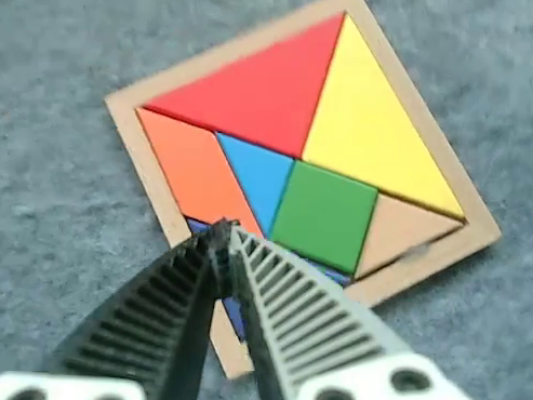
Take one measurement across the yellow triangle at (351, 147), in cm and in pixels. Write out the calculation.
Real span: about 4.3 cm
Endpoints: (319, 166), (407, 115)
Apparent span = sqrt((407 - 319)^2 + (166 - 115)^2) = 102 px
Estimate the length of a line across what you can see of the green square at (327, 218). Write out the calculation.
Real span: about 3.4 cm
Endpoints: (281, 202), (365, 231)
Apparent span = sqrt((365 - 281)^2 + (231 - 202)^2) = 89 px
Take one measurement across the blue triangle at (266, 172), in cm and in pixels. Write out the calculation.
Real span: about 2.3 cm
Endpoints: (241, 185), (292, 160)
Apparent span = sqrt((292 - 241)^2 + (185 - 160)^2) = 57 px
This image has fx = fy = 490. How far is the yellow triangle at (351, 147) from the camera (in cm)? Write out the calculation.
Depth = focal length * real span / apparent span = 490 * 4.3 / 102 = 20.7 cm
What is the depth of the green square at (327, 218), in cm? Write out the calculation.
Depth = focal length * real span / apparent span = 490 * 3.4 / 89 = 18.7 cm
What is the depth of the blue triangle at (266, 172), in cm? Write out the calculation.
Depth = focal length * real span / apparent span = 490 * 2.3 / 57 = 19.8 cm
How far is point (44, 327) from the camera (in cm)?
18.7
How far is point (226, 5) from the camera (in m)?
0.22
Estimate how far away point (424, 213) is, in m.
0.19
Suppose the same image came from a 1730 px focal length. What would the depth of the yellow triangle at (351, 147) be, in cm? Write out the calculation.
Depth = focal length * real span / apparent span = 1730 * 4.3 / 102 = 72.9 cm
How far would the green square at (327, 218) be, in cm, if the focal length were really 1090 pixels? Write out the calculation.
Depth = focal length * real span / apparent span = 1090 * 3.4 / 89 = 41.6 cm
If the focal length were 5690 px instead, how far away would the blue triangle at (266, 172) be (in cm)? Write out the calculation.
Depth = focal length * real span / apparent span = 5690 * 2.3 / 57 = 229.6 cm
